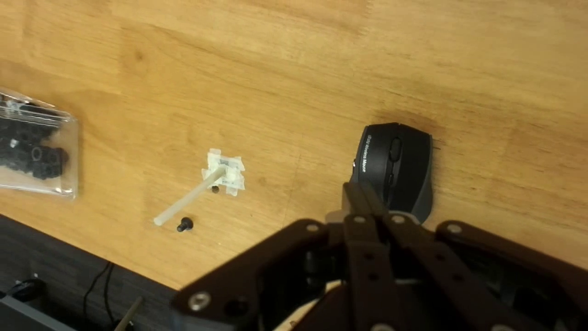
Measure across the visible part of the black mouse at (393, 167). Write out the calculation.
True span ≈ 6.2 cm
Edge pixels: (356, 155), (430, 179)
Apparent span = √((430 - 356)² + (179 - 155)²) = 78 px
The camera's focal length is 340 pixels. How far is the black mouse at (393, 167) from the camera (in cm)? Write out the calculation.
Distance = focal length × true span / apparent span = 340 × 6.2 / 78 = 27.0 cm
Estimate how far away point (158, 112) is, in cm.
35.4
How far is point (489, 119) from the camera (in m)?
0.263
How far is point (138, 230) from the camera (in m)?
0.412
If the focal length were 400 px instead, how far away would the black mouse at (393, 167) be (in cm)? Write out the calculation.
Distance = focal length × true span / apparent span = 400 × 6.2 / 78 = 31.8 cm
